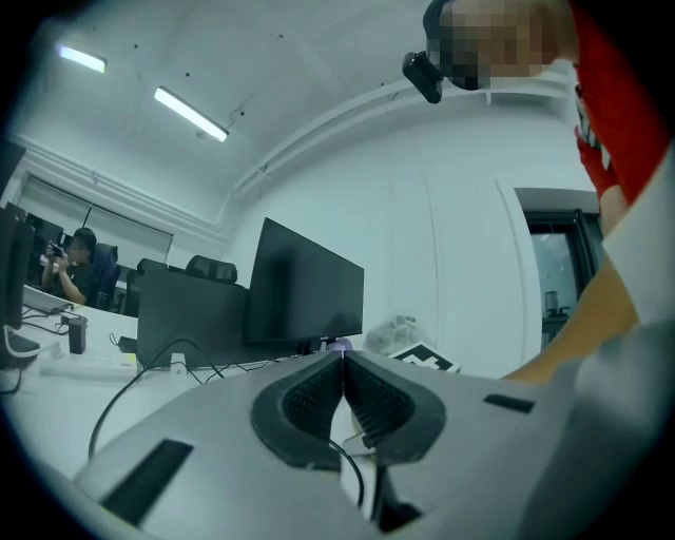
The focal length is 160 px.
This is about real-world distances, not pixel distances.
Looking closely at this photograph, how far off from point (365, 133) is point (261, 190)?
2.089 metres

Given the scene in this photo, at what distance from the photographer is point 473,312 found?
2.330 feet

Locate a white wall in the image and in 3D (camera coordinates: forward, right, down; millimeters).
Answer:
(444, 232), at (900, 683, -238)

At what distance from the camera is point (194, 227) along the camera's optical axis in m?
2.251

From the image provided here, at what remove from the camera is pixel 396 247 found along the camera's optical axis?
105.7 centimetres

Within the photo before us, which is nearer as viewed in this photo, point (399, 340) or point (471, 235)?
point (399, 340)

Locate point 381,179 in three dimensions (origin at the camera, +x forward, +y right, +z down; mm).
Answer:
(1260, 376, -786)

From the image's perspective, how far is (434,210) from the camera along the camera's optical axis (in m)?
0.966

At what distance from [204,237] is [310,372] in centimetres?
364.9

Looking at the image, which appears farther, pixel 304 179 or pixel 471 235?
pixel 304 179

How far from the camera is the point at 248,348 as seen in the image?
0.438 metres

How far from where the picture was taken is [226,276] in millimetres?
1039

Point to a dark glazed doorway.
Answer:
(554,275)

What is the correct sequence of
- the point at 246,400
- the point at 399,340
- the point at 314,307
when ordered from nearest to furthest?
the point at 246,400 < the point at 314,307 < the point at 399,340

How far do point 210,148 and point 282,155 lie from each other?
1442 millimetres

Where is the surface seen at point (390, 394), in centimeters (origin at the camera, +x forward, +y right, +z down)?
(6.1, 2.4, 5.9)

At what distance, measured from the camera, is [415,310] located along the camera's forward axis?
891 millimetres

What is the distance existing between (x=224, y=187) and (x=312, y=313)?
11.148 feet

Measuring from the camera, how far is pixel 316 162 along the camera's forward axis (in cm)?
187.4
